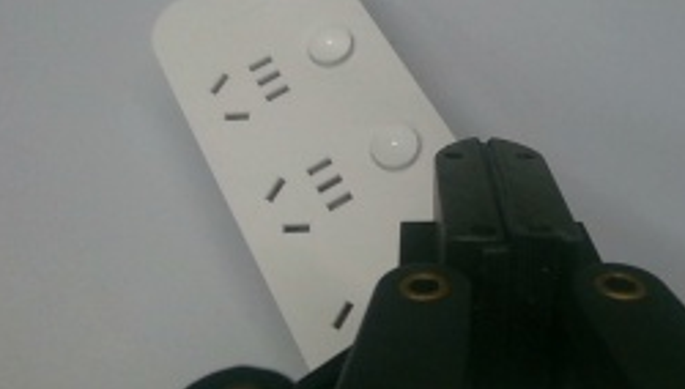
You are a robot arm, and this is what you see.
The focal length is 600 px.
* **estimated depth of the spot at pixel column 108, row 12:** 24.9 cm
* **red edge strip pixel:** Can't see any red edge strip
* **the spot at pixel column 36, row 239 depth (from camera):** 21.9 cm
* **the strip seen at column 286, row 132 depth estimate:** 18.2 cm
